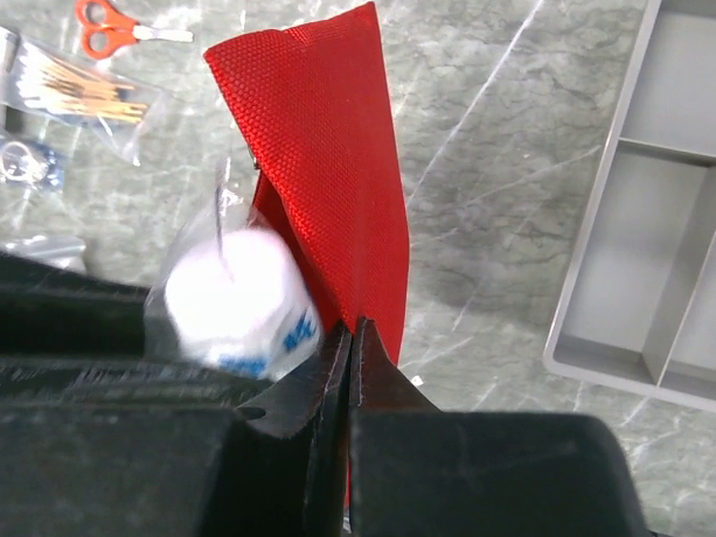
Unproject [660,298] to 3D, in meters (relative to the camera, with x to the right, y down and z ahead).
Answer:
(0.202, 0.020, 0.298)

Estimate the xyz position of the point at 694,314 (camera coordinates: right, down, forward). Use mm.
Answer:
(224, 31, 296)

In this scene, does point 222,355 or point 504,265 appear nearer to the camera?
point 222,355

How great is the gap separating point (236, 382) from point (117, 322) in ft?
0.111

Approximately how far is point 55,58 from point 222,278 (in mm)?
371

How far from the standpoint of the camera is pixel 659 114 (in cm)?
27.5

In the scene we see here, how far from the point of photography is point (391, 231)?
17.3 centimetres

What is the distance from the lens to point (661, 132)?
277 mm

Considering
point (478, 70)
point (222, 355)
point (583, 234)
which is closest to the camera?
point (222, 355)

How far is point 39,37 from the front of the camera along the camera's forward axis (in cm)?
36.4

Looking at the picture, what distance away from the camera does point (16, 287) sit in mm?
106

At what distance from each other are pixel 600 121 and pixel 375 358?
26.1cm

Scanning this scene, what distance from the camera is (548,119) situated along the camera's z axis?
292mm

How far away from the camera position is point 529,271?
31.5 cm

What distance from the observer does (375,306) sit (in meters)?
0.155

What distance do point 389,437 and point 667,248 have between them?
1.073 ft
